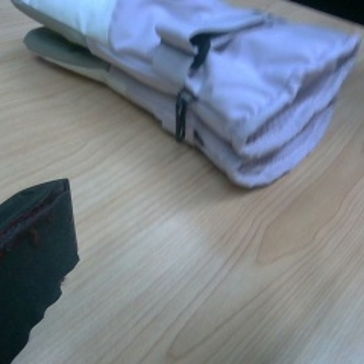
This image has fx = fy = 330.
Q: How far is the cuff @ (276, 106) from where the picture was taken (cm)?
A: Approx. 15.7 centimeters
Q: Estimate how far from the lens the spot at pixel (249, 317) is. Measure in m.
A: Approx. 0.139 meters
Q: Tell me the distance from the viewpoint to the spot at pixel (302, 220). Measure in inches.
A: Approx. 7.0 inches
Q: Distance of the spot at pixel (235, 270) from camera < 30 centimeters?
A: Yes
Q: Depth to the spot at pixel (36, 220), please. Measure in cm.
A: Approx. 7.1 centimeters
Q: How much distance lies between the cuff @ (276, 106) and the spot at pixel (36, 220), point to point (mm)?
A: Approx. 123 millimeters
